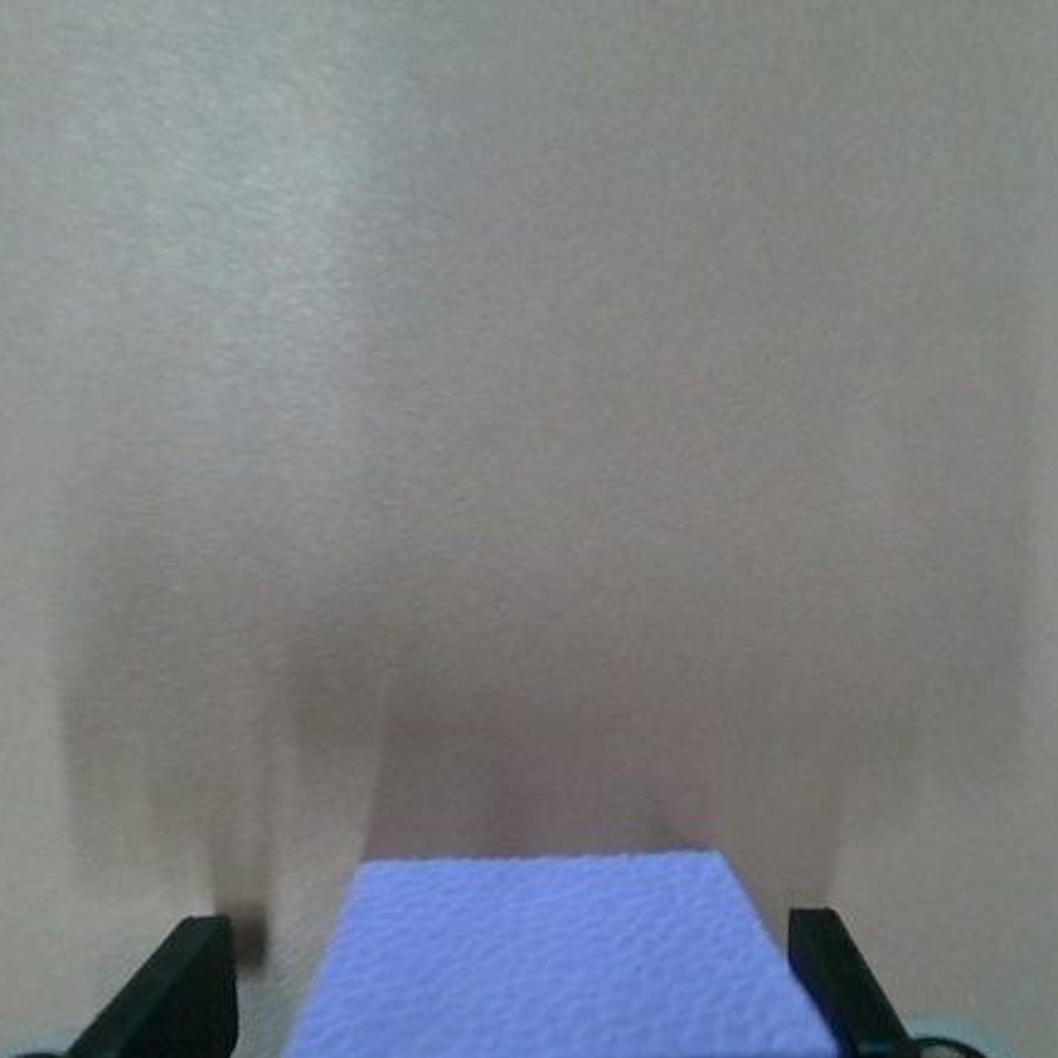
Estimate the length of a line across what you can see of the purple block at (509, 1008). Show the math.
Physical span ≈ 5.9 cm
Opposite edges: (304, 1008), (811, 1008)
Span in pixels = 811 - 304 = 507 px
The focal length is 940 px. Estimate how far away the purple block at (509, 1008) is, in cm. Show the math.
Depth = focal length * physical span / span in pixels = 940 * 5.9 / 507 = 10.9 cm
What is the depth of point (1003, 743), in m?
0.161
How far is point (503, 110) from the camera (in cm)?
14.4
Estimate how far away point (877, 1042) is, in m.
0.113
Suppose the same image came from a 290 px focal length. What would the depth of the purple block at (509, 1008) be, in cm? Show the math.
Depth = focal length * physical span / span in pixels = 290 * 5.9 / 507 = 3.4 cm
